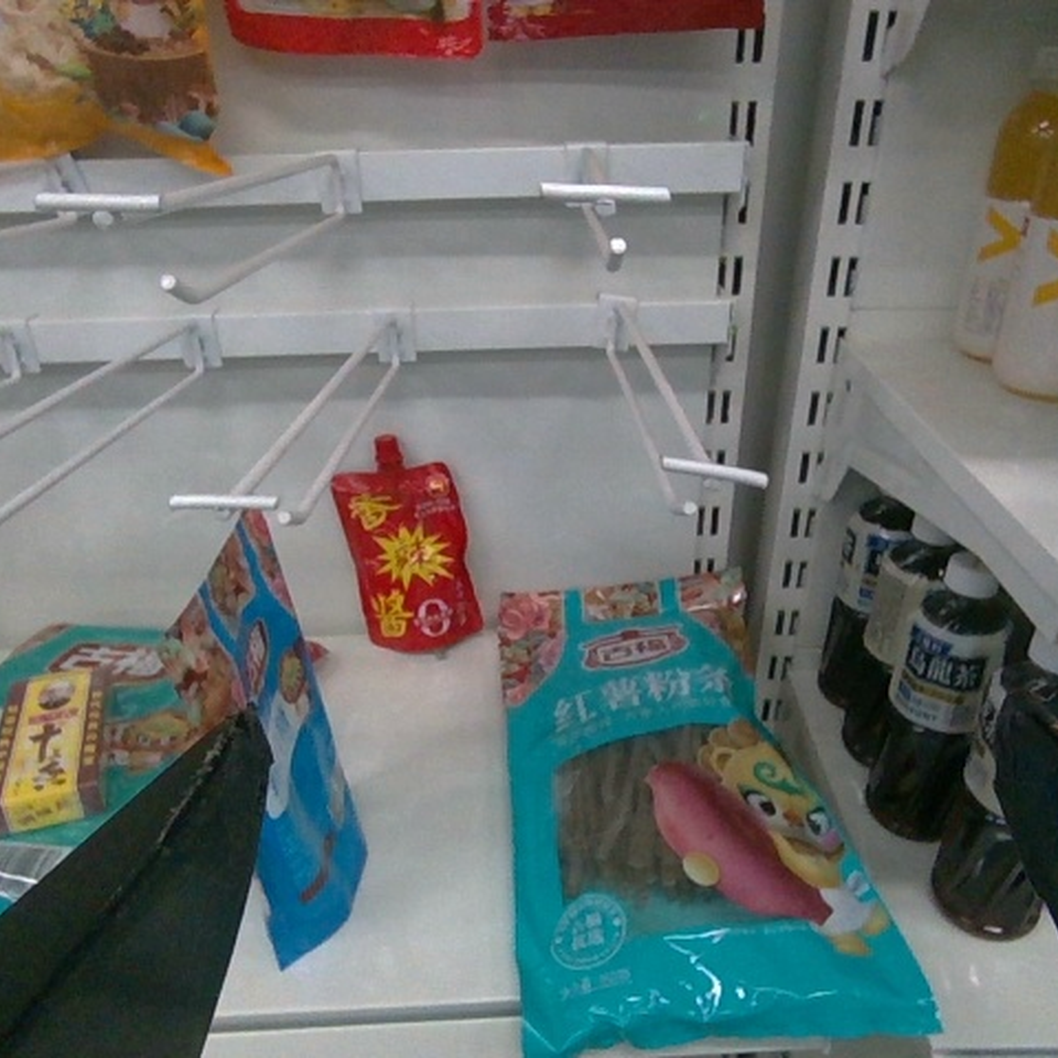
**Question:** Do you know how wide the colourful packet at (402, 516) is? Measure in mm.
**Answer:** 92 millimeters

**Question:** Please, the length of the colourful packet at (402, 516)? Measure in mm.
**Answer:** 175 millimeters

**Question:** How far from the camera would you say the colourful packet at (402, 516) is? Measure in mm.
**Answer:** 685 millimeters

